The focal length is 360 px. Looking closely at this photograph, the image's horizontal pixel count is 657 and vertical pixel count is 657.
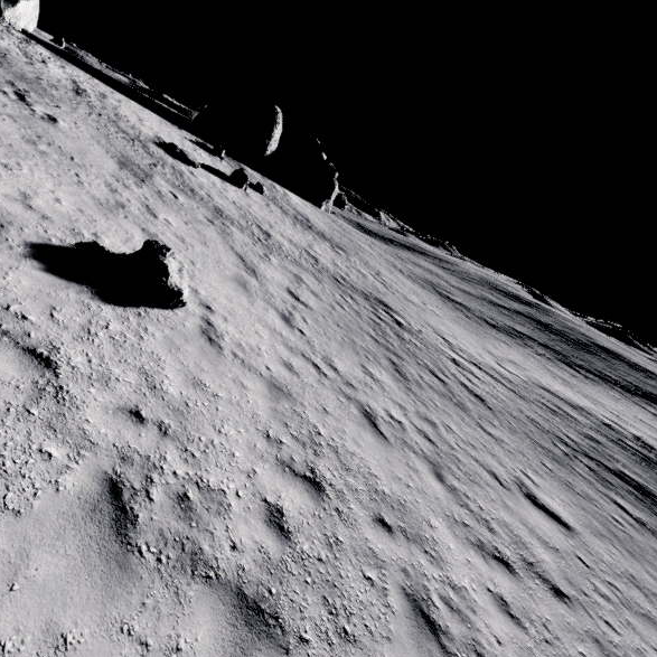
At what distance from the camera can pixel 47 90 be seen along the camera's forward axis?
15664mm

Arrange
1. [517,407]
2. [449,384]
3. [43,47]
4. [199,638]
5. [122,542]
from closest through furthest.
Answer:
[199,638]
[122,542]
[449,384]
[517,407]
[43,47]

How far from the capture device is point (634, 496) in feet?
46.1

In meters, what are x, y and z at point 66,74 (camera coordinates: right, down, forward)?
(-15.24, -14.73, 20.82)

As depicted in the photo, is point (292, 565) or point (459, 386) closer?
point (292, 565)

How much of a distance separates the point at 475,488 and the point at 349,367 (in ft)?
14.3

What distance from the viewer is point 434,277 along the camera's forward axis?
51.2 meters

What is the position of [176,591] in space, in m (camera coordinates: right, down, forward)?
(-1.45, 2.50, 3.28)

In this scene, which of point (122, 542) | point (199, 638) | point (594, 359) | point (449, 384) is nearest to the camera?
point (199, 638)

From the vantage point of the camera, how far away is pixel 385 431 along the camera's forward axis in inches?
331

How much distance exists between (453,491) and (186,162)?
2243 cm

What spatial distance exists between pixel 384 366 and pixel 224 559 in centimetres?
913

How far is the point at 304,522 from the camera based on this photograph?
484 cm

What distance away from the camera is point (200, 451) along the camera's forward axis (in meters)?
4.81

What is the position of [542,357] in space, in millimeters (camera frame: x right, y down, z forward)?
(19858, 2767, 33900)

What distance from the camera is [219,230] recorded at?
14.6 meters

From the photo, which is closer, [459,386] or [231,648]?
[231,648]

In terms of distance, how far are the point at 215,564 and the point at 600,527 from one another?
11614mm

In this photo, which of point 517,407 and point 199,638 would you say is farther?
point 517,407

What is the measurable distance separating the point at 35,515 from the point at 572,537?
11.1m

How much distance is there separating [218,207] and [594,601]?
19.0 metres

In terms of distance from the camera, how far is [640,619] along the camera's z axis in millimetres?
7451

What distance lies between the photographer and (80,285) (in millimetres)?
6203
